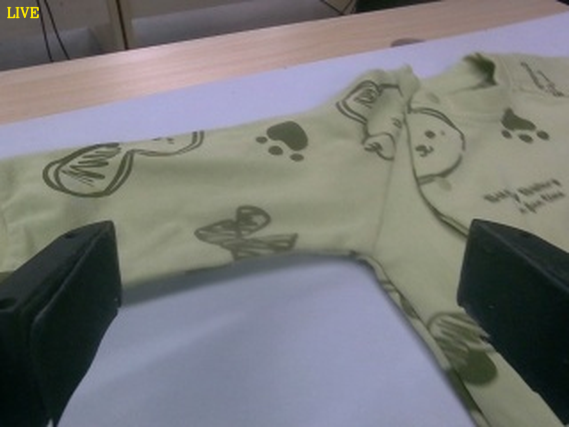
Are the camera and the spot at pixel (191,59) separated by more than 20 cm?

yes

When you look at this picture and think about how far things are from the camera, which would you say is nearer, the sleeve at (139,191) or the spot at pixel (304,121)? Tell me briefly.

The sleeve at (139,191), I think.

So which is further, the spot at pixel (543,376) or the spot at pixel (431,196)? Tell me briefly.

The spot at pixel (431,196) is deeper.

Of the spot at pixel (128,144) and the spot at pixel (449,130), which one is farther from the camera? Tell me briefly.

The spot at pixel (449,130), it's more distant.

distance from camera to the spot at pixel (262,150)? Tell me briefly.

20.3 cm or so.

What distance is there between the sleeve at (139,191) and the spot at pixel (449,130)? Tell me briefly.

Approximately 16.7 cm.

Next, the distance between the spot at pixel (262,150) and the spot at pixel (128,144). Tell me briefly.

Estimated: 6.8 cm.

